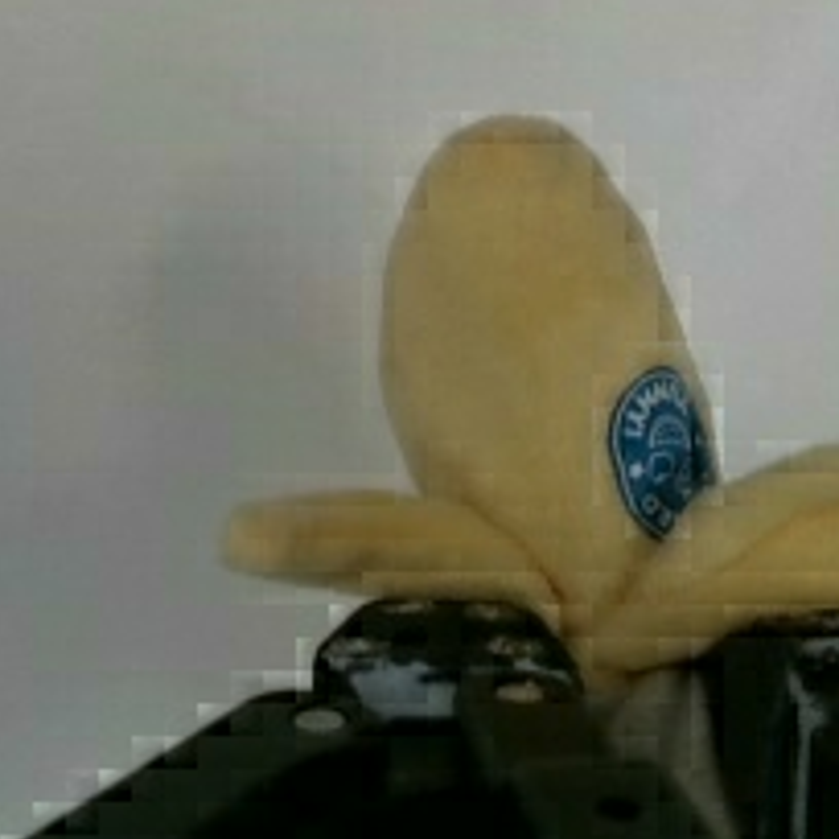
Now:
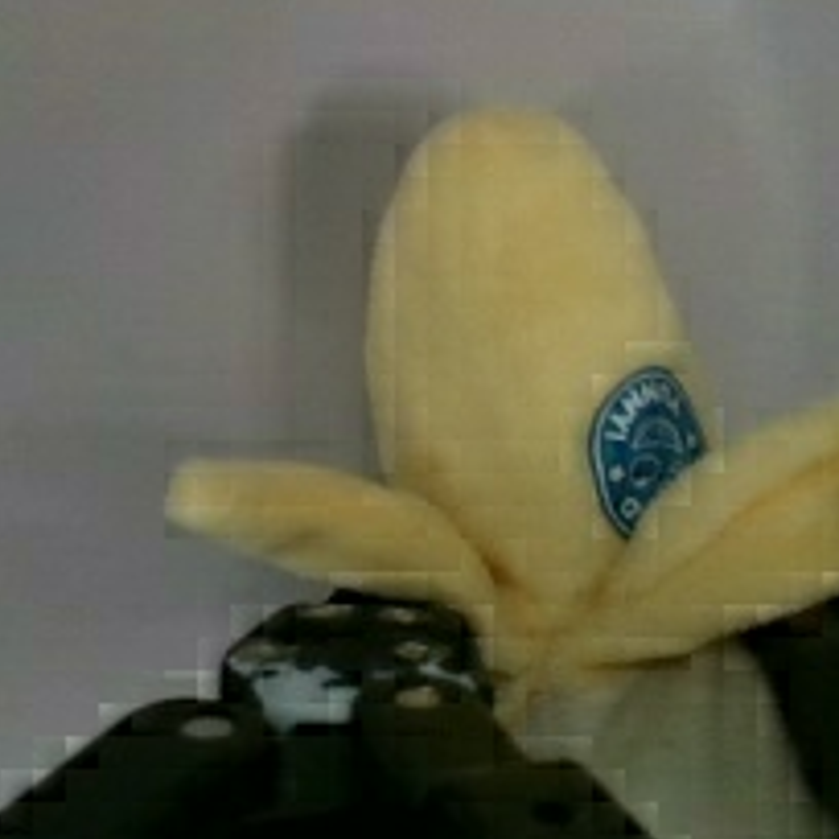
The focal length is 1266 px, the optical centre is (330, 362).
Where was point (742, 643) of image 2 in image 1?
moved
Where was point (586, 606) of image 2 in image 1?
moved
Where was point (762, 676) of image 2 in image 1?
moved
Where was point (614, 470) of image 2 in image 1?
moved
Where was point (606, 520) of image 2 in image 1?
moved
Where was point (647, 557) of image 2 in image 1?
moved
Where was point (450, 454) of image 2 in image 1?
moved
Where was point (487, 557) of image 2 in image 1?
moved
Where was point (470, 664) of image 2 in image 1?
on the gripper
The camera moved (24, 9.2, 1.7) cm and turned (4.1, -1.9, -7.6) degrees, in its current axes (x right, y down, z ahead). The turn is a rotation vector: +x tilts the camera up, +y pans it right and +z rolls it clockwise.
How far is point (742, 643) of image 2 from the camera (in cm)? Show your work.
In image 1: it moved, so can't triangulate
Estimated depth: about 14.6 cm
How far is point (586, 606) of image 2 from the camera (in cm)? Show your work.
In image 1: it moved, so can't triangulate
Estimated depth: about 15.3 cm
